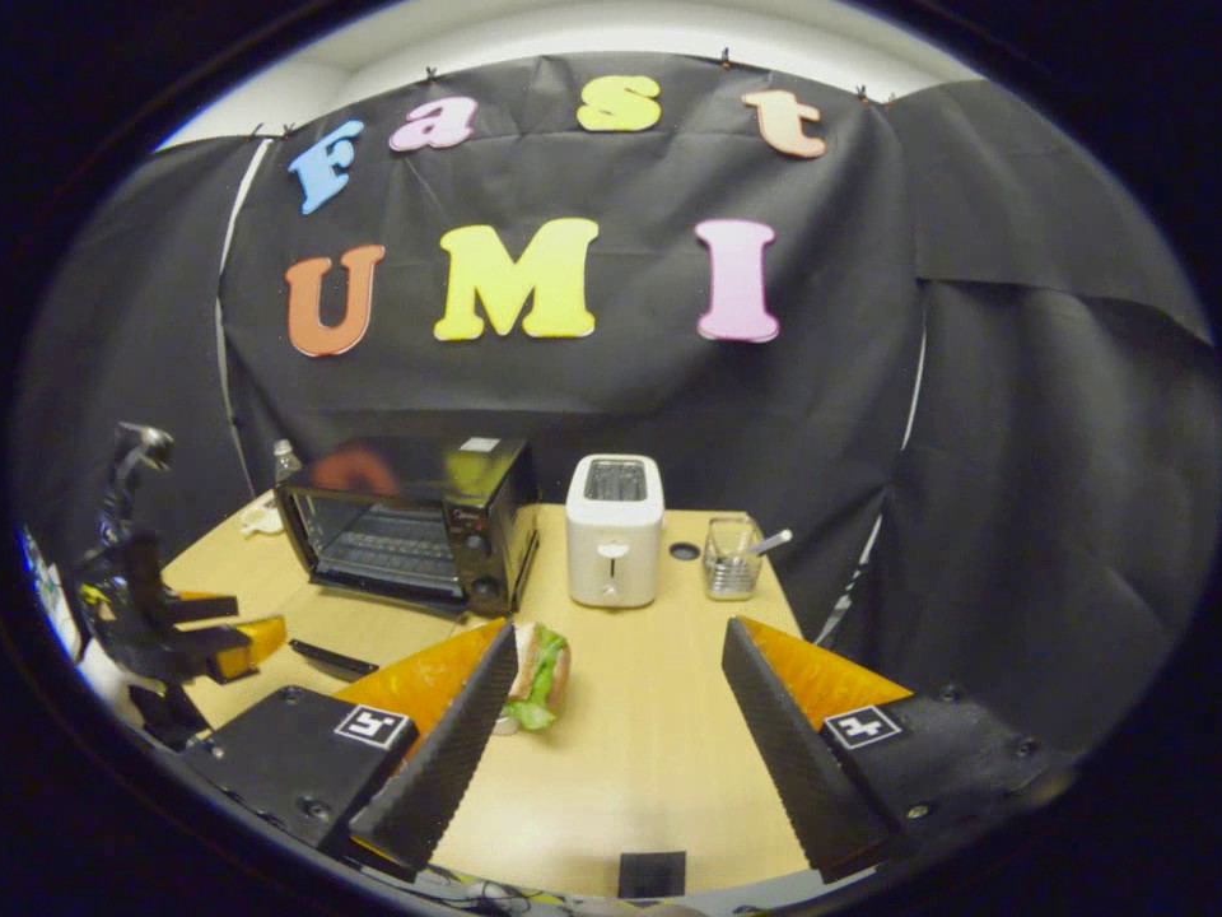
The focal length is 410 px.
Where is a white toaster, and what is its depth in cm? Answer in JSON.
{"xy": [618, 501], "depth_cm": 48.2}
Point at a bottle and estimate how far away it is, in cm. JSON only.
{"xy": [289, 462], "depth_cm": 53.6}
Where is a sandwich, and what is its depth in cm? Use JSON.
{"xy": [532, 704], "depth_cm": 26.2}
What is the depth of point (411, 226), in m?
0.71
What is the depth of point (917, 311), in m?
0.66
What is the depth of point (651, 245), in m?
0.71
